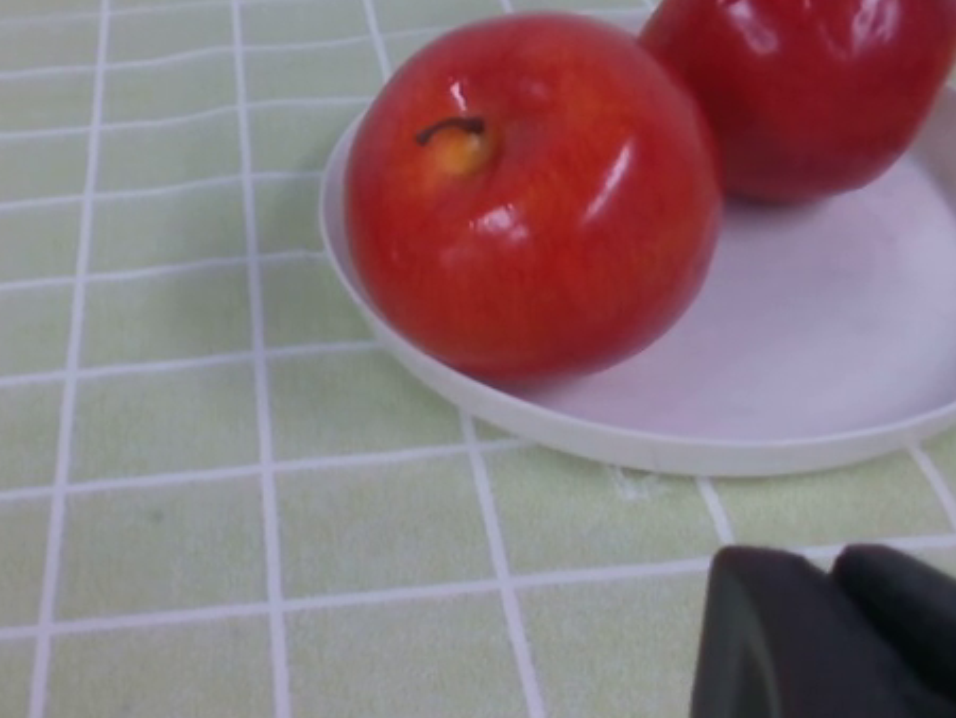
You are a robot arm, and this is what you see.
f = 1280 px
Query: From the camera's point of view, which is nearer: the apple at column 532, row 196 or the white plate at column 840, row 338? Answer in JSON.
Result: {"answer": "apple"}
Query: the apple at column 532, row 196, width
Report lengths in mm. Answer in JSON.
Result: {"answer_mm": 81}
